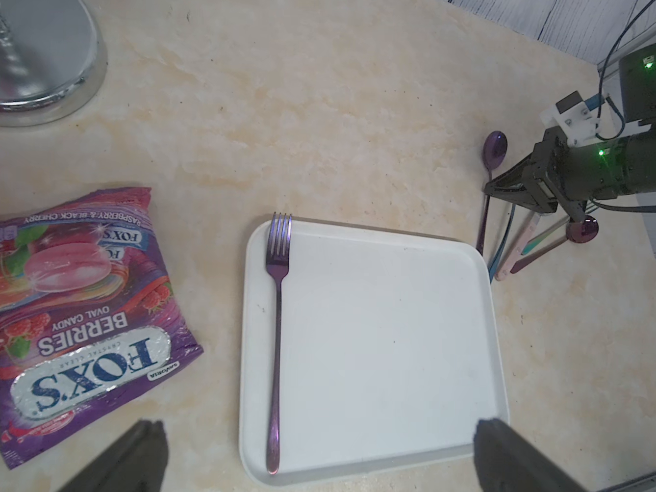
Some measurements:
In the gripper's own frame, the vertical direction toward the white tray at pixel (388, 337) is down.
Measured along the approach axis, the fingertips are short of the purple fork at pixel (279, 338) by 16.8 cm.
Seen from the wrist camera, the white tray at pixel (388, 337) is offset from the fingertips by 8.4 cm to the right.
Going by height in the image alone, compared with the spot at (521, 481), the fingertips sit higher.
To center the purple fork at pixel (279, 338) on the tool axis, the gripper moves 2.6 cm to the left and 12.2 cm down.
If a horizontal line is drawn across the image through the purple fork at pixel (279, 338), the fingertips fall below it.
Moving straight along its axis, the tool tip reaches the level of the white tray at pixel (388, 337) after 20.3 cm.
